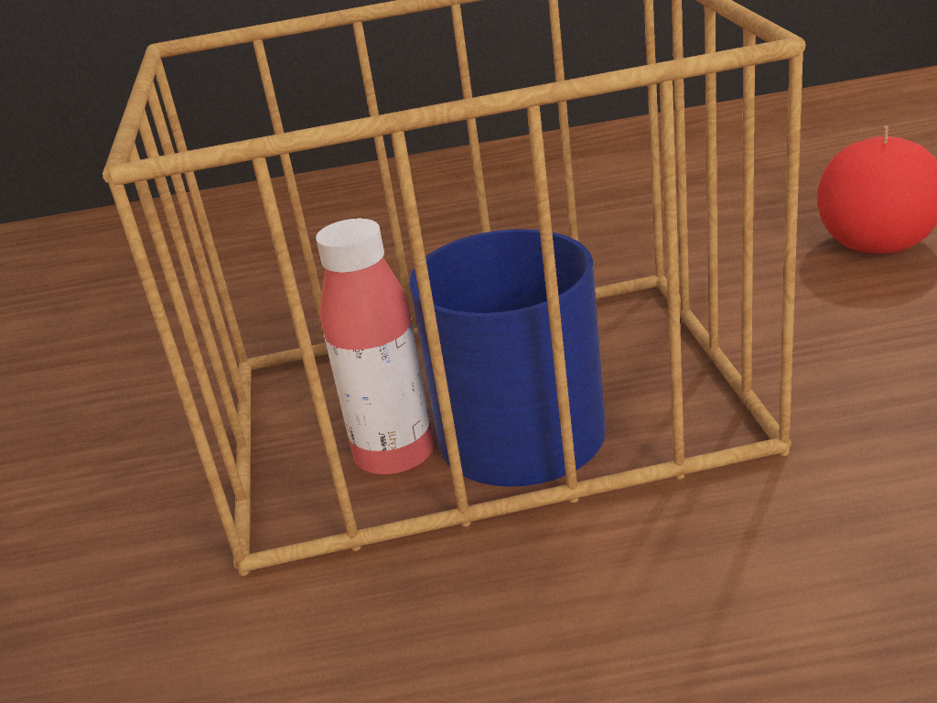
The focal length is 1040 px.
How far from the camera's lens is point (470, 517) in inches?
19.24

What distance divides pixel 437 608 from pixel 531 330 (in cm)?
12.8

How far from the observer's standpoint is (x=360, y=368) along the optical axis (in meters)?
0.501

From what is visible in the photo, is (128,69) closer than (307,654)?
No

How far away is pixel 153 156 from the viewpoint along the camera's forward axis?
0.471 meters

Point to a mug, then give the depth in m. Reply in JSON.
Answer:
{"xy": [513, 354], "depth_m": 0.473}

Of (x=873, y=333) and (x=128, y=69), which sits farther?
(x=128, y=69)

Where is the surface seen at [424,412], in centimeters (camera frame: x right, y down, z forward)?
(-2.3, 3.1, 53.3)

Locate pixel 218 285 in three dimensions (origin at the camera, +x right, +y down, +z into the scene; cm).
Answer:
(-14.5, -3.9, 60.6)

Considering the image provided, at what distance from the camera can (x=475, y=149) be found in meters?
0.592

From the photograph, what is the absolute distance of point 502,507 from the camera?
49.0 centimetres

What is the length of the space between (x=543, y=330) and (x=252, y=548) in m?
0.175

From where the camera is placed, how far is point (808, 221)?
2.338 feet

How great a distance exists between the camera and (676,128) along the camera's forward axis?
1.836ft

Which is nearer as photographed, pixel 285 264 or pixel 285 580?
pixel 285 264

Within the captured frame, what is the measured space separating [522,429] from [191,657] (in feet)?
0.584

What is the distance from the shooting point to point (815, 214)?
0.719 metres

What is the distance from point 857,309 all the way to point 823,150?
9.68 inches
